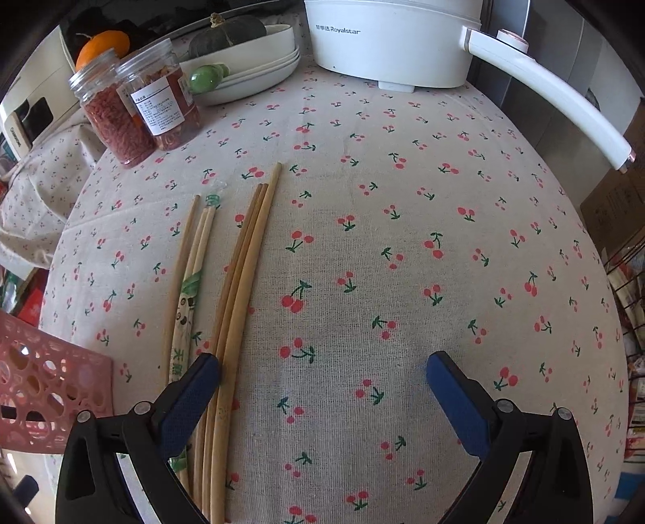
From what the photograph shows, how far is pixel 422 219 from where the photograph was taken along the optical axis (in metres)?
0.143

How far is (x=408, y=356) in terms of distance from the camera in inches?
4.42

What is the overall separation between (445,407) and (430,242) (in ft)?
0.302

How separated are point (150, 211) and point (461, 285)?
23.0 cm

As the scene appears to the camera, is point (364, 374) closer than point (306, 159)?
Yes

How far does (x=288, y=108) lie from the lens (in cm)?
20.3

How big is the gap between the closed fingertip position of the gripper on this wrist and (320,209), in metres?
0.085

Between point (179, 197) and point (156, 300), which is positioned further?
point (179, 197)

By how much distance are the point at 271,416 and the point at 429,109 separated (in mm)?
297

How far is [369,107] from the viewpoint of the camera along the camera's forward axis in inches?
7.76

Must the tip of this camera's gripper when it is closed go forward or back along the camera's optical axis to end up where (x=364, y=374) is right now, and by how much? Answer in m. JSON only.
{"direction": "back", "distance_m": 0.019}

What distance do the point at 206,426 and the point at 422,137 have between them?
25.8 centimetres

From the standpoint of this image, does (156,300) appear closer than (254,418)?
No

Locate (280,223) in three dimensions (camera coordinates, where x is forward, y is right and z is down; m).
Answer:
(0.147, -0.027, -0.036)

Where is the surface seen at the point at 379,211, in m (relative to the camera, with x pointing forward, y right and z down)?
(0.147, 0.034, -0.045)

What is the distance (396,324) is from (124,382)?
17.0 centimetres

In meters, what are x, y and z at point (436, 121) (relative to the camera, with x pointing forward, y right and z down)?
(0.187, 0.110, -0.159)

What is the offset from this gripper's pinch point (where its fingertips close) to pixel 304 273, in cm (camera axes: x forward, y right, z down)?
(0.4, -1.1, -4.2)

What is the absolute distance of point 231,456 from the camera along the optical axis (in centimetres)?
9.5

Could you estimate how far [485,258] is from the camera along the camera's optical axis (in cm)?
13.0

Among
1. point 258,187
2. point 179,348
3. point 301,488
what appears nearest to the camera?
point 301,488

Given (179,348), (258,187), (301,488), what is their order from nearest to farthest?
(301,488), (179,348), (258,187)

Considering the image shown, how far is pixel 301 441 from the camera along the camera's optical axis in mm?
99

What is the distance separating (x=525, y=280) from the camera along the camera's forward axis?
0.122 meters

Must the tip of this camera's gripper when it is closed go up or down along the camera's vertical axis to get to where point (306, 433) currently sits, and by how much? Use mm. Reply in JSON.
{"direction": "down", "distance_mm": 33}

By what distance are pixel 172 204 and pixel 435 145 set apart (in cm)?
22.1

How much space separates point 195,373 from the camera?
89 millimetres
